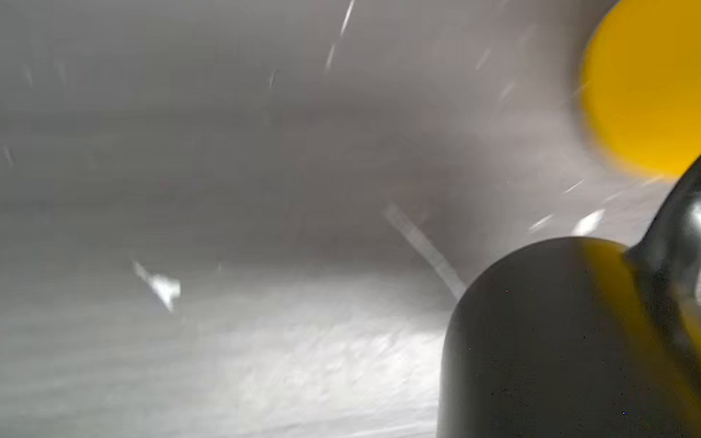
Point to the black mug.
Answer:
(591,393)

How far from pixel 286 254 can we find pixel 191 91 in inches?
2.77

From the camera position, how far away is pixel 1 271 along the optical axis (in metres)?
0.213

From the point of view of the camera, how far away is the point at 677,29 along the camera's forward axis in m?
0.141

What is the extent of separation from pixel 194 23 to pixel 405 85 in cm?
8.5

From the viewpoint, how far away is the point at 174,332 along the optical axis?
8.52 inches

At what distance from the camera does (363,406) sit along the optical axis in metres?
0.221

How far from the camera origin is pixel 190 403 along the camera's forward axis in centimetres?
21.8

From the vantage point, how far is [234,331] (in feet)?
0.712

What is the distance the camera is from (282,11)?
210mm

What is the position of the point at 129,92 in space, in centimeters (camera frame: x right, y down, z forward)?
(-8.2, -4.4, 21.0)

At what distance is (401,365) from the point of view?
0.724ft

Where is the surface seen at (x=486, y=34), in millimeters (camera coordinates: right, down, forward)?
(61, -76, 212)

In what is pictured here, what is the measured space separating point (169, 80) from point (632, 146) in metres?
0.186
